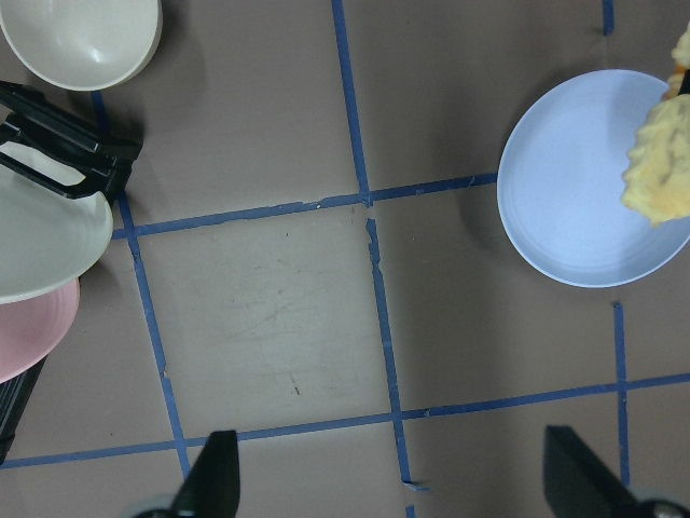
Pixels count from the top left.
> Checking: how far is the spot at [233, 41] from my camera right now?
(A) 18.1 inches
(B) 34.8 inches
(A) 18.1 inches
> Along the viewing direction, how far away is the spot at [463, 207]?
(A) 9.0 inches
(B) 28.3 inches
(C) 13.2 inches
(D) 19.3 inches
(D) 19.3 inches
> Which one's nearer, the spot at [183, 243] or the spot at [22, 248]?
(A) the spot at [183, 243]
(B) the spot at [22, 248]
(B) the spot at [22, 248]
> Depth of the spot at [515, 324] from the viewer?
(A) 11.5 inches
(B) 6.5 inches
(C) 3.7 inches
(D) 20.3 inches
(D) 20.3 inches
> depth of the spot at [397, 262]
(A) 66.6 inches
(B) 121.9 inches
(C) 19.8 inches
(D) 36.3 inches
(C) 19.8 inches
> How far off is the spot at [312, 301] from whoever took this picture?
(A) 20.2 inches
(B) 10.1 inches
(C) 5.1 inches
(A) 20.2 inches
